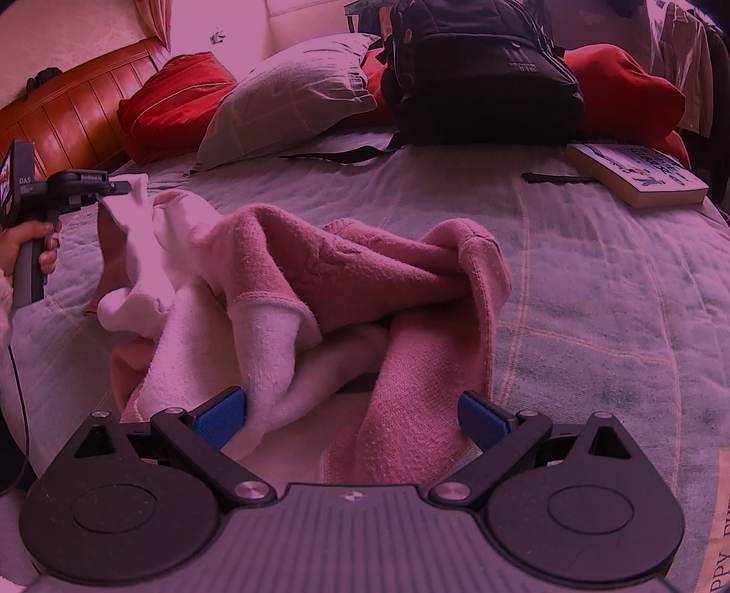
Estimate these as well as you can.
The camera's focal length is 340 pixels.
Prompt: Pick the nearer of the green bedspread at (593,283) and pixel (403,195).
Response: green bedspread at (593,283)

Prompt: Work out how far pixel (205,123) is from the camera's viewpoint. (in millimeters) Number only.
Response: 795

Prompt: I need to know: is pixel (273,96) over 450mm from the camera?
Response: yes

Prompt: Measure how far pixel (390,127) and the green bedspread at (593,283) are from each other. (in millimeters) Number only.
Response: 528

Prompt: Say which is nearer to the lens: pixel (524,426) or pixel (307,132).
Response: pixel (524,426)

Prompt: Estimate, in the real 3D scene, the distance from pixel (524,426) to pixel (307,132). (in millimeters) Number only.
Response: 682

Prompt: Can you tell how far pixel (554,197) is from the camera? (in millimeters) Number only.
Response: 370

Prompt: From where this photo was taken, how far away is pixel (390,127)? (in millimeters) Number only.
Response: 622

